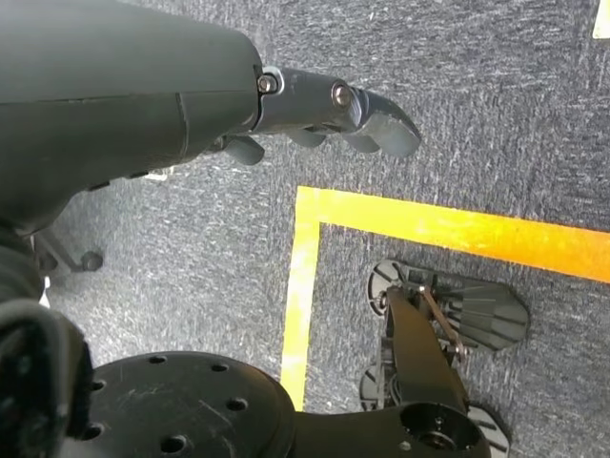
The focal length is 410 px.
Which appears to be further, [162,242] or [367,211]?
[162,242]

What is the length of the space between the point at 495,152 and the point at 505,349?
26.9 cm

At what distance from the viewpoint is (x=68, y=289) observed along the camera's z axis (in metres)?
1.27

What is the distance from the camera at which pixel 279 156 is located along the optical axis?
30.14 inches

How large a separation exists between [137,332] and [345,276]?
66.7cm

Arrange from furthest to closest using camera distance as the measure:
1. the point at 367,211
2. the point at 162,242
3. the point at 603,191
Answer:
1. the point at 162,242
2. the point at 367,211
3. the point at 603,191

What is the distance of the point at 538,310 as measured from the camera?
53.2 cm

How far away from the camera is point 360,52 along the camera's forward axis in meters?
0.64

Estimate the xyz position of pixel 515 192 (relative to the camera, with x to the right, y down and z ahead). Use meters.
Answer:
(0.277, -0.048, 0.537)

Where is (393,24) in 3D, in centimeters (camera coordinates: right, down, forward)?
(13.2, -30.5, 61.1)

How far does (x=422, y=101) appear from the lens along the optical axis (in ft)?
1.95

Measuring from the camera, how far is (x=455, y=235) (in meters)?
0.58

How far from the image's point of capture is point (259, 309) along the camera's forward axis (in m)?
0.83

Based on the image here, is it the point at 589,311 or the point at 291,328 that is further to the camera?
the point at 291,328

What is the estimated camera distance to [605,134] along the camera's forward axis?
47.8cm

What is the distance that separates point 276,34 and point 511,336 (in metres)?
0.62

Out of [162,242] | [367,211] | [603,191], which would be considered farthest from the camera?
[162,242]

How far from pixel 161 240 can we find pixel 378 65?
25.66 inches

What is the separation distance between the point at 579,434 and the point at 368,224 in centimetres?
39.7

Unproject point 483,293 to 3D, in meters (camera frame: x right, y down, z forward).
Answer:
(0.246, 0.089, 0.562)

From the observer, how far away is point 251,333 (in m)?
0.85

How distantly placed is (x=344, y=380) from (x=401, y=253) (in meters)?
0.26

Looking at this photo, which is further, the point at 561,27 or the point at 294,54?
the point at 294,54
